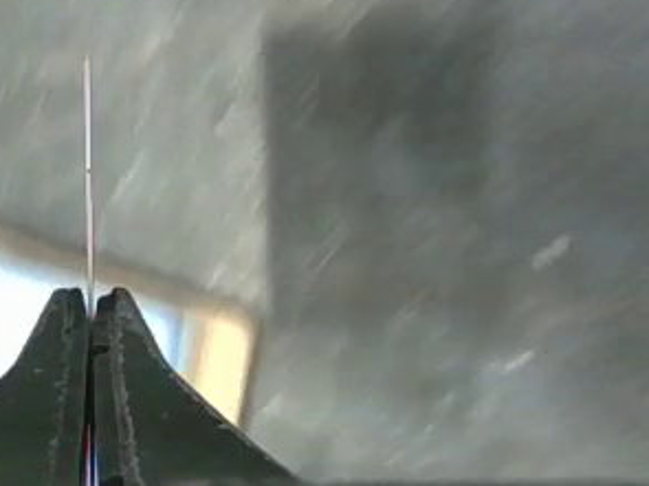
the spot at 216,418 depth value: 9.4 cm
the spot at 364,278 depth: 21.3 cm
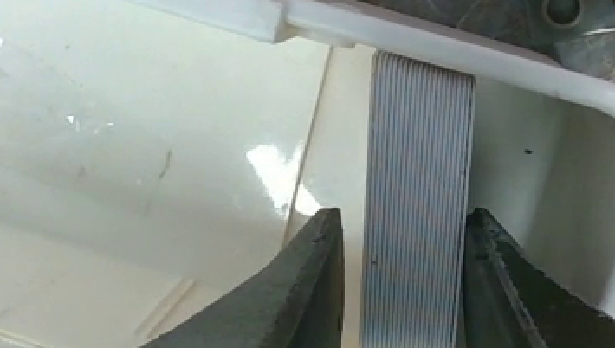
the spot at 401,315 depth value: 14.1 cm
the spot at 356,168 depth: 18.8 cm
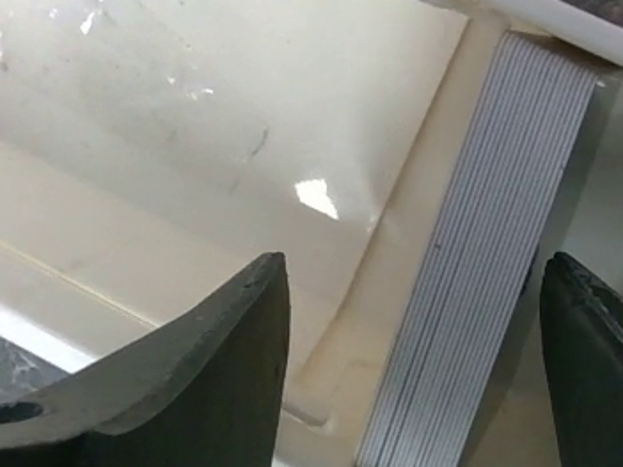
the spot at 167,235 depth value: 19.8 cm
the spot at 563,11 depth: 10.8 cm
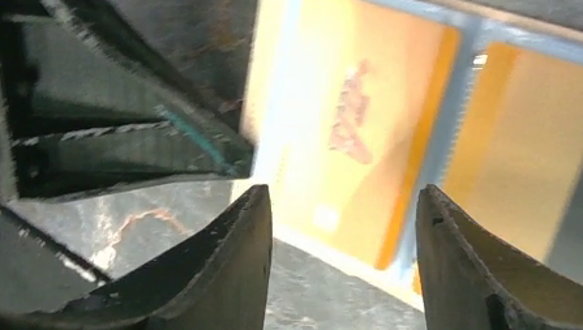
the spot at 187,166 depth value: 20.9 cm
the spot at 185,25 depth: 23.2 cm
